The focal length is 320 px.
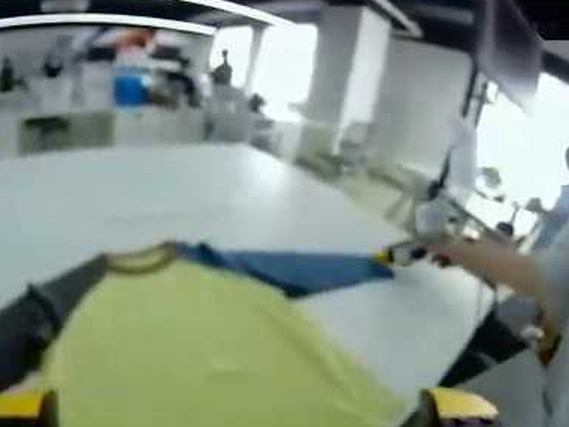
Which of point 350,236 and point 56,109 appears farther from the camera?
point 56,109

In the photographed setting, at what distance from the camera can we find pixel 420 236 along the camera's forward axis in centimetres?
59.1

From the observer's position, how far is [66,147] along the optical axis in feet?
11.201

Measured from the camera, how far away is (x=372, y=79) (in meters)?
4.439

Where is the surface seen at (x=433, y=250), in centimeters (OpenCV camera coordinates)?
(29.5, 6.1, 57.4)

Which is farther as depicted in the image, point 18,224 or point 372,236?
point 372,236

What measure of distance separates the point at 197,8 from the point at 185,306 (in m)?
6.626

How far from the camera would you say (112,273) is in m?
0.418

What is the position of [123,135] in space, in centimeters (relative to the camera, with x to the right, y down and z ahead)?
(-121.6, -64.9, 219.5)

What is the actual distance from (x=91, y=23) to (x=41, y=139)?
323.3 cm

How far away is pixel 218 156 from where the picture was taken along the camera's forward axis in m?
1.166

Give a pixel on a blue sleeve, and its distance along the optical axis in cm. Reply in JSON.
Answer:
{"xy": [293, 269], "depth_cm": 56.0}

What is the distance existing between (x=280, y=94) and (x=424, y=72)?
2.597 m

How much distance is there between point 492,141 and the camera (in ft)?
11.611

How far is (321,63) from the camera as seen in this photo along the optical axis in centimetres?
448.7

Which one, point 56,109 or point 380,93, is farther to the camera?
point 380,93

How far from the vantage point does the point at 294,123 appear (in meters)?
3.219

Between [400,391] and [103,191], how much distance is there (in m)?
0.735
